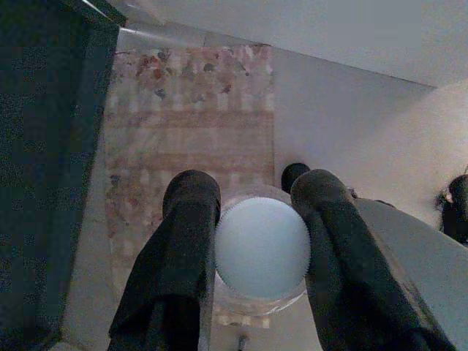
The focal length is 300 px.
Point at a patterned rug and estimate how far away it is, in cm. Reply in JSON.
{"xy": [187, 109], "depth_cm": 63.5}
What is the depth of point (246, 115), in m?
0.62
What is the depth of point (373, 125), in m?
0.59
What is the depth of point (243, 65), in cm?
60.7
